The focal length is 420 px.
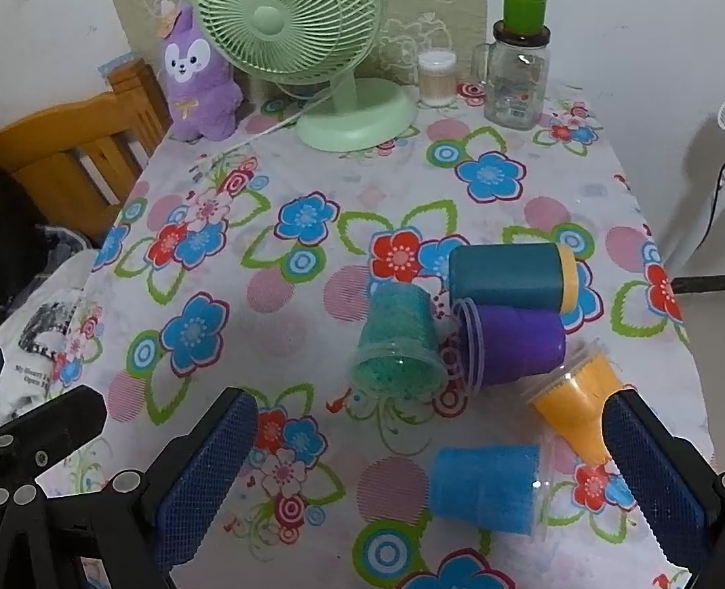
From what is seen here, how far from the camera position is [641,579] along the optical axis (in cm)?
21.4

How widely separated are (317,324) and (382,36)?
447mm

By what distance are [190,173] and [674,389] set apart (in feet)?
2.163

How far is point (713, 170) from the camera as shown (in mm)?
638

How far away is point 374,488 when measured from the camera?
305 mm

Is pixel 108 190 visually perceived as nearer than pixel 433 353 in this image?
No

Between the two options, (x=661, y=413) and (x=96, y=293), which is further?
(x=96, y=293)

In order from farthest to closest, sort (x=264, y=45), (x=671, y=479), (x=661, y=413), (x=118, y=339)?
(x=118, y=339) → (x=264, y=45) → (x=661, y=413) → (x=671, y=479)

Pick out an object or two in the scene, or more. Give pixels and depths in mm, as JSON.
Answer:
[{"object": "flowered tablecloth", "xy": [310, 299], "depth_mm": 411}]

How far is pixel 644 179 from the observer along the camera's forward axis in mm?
703

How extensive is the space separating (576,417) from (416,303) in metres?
0.152

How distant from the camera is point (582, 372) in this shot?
256mm

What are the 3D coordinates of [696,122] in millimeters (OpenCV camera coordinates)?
(629, -332, 559)

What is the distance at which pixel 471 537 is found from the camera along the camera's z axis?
270 millimetres

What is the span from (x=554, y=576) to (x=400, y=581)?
0.381ft

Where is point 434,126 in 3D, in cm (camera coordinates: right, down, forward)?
(9.4, -23.0, 53.1)

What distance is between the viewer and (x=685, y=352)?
11.98 inches

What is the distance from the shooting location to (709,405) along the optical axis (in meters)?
0.862
